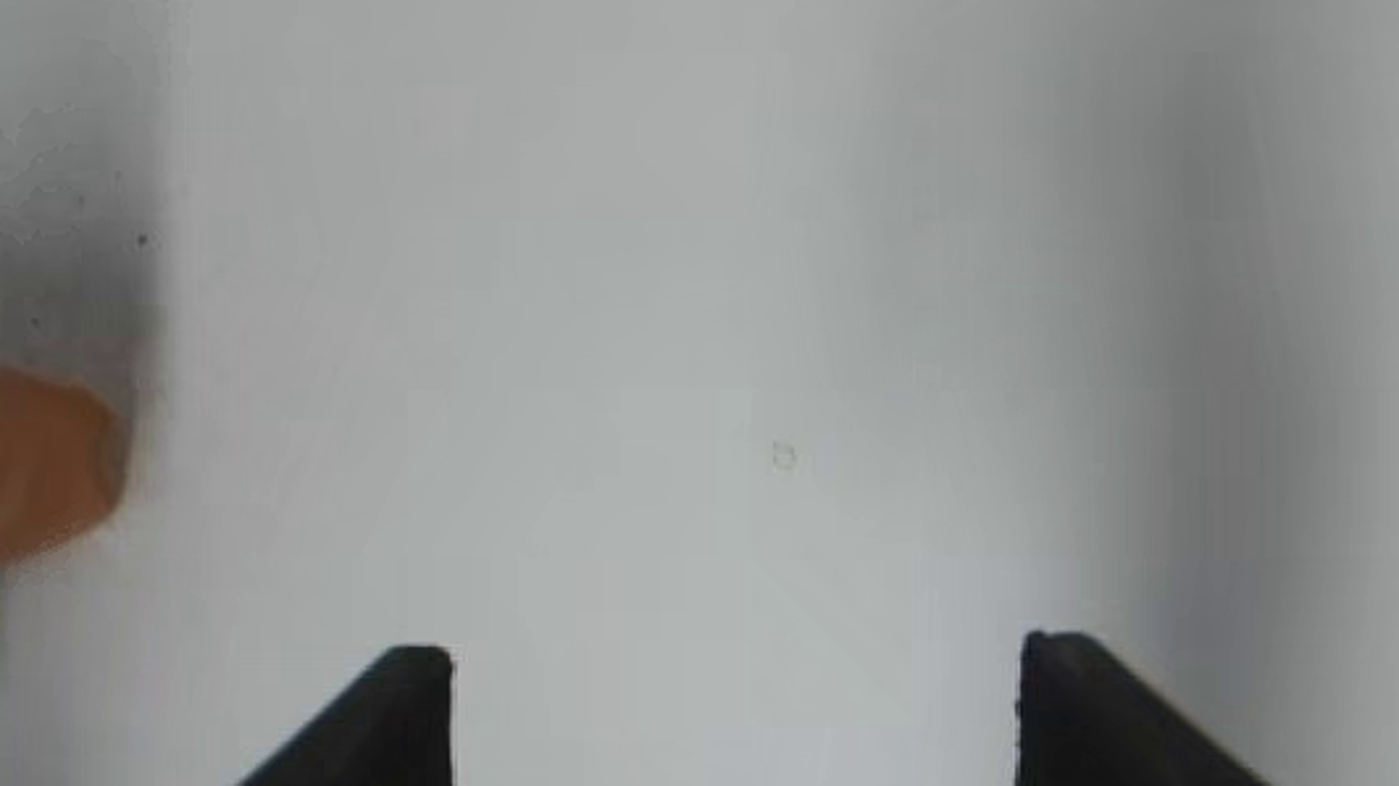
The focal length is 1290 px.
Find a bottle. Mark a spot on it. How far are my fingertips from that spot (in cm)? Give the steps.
Where the fingertips would meet: at (738, 737), depth ~ 12.1 cm
Bottle: at (3, 458), depth ~ 36.0 cm
Ahead = object depth - fingertip depth = 36.0 - 12.1 = 23.9 cm
Right of the fingertips ~ -20.5 cm
Down from the fingertips ~ -2.8 cm
Distance = sqrt(ahead**2 + right**2 + down**2) = sqrt(23.9**2 + (-20.5)**2 + (-2.8)**2) = 31.6 cm
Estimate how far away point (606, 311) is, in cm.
37.6
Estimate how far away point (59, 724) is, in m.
0.418
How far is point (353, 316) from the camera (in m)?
0.392
